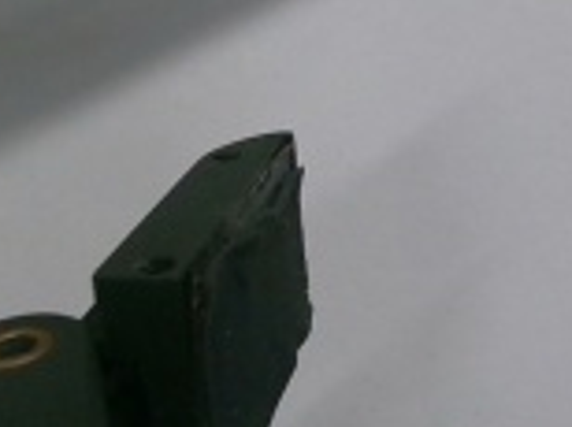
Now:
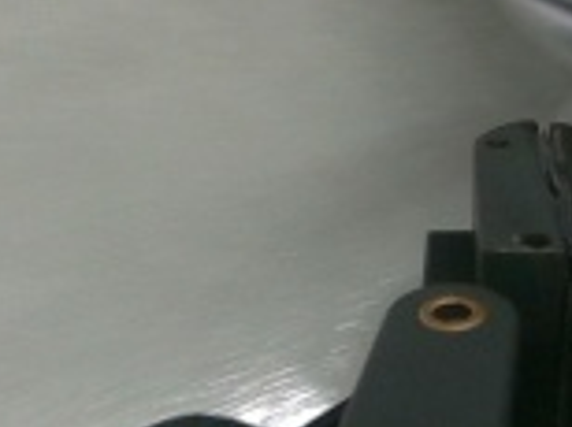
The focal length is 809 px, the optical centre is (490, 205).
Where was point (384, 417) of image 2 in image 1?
on the gripper
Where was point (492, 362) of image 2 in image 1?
on the gripper
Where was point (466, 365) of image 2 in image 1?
on the gripper
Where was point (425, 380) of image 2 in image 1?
on the gripper
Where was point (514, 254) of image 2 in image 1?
on the gripper
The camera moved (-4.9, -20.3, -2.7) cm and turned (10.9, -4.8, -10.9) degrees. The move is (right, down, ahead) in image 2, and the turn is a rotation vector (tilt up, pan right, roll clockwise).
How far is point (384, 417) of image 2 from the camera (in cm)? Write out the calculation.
Same point in image 1: it moves with the camera, so can't triangulate
Depth ≈ 6.0 cm
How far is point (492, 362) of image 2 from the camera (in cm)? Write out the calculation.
Same point in image 1: it moves with the camera, so can't triangulate
Depth ≈ 6.7 cm
